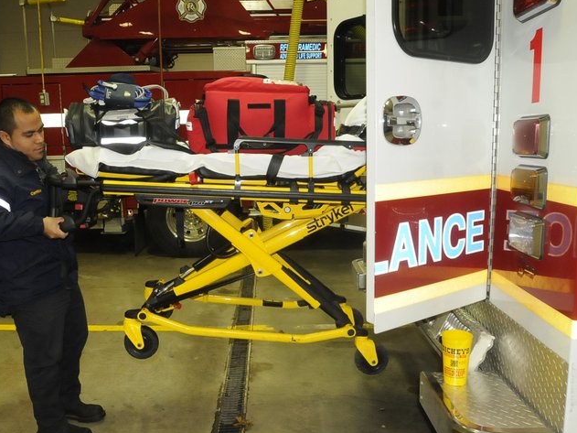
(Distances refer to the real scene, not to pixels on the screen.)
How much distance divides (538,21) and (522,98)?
259 mm

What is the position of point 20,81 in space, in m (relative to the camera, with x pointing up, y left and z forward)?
(1.65, 3.26, 6.62)

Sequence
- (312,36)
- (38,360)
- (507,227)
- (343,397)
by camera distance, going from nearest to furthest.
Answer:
1. (507,227)
2. (38,360)
3. (343,397)
4. (312,36)

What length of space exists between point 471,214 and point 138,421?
204cm

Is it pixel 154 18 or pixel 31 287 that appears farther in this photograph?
pixel 154 18

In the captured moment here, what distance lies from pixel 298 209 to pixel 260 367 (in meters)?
1.23

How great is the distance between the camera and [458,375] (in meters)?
2.25

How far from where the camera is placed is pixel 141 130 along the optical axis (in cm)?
279

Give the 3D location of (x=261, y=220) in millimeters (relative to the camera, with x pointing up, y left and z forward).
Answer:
(-43, 307, 6360)

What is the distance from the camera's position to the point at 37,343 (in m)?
2.57

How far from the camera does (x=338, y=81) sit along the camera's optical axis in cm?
608

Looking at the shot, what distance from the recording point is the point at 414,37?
204cm

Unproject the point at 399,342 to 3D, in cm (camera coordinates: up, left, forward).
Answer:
(-92, -81, 409)

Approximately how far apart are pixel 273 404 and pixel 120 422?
0.85 meters

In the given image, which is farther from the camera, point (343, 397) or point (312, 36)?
point (312, 36)

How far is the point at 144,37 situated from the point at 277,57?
1.72 meters

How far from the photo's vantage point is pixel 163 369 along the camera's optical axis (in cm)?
360

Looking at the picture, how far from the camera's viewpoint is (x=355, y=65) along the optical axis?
6.02m

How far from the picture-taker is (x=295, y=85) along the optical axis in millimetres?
2970

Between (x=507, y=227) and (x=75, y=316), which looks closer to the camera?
(x=507, y=227)

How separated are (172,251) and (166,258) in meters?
0.22

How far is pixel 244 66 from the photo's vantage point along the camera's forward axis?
6.61m

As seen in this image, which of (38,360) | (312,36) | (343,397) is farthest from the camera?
(312,36)
